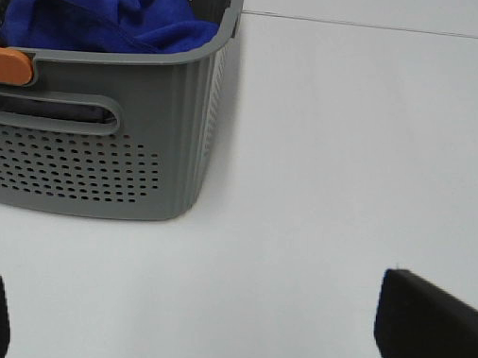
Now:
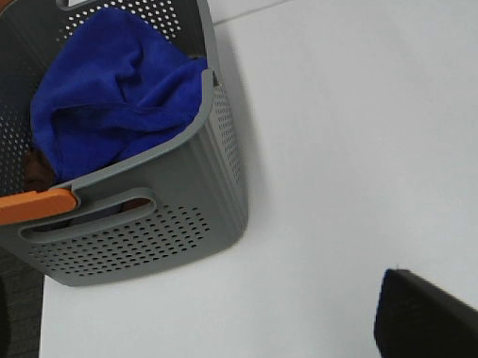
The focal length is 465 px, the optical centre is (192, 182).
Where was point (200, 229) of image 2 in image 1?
[148, 183]
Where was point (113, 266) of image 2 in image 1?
[34, 187]
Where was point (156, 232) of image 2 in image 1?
[100, 165]
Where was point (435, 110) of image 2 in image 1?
[412, 173]
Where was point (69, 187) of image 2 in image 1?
[31, 55]
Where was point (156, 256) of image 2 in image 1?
[86, 195]
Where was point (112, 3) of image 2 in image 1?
out of view
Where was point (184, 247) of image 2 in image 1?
[122, 197]
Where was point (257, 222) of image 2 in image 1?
[204, 207]
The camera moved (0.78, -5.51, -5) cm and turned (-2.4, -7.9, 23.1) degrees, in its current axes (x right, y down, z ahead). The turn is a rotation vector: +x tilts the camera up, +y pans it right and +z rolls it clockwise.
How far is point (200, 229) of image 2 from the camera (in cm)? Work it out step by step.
Match in image 1: (148, 183)
Lens distortion: small
Corrected for the turn = (148, 183) rotated by (2.4, 7.9, -23.1) degrees = (211, 168)
Parallax in y = 168 - 229 = -61 px
Pixels from centre = 168 - 182 = -14 px
Depth = (focal length * move down - pixels from centre * move ahead) / parallax = (465 * (-5.51) - (-14) * (-5)) / (-61) = (-2562.15 - 70) / (-61) = -2632.15 / (-61) = 43.1 cm
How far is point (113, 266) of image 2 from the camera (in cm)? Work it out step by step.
Match in image 1: (34, 187)
Lens distortion: small
Corrected for the turn = (34, 187) rotated by (2.4, 7.9, -23.1) degrees = (111, 215)
Parallax in y = 215 - 266 = -51 px
Pixels from centre = 215 - 182 = 33 px
Depth = (focal length * move down - pixels from centre * move ahead) / parallax = (465 * (-5.51) - 33 * (-5)) / (-51) = (-2562.15 - (-165)) / (-51) = -2397.15 / (-51) = 47.0 cm
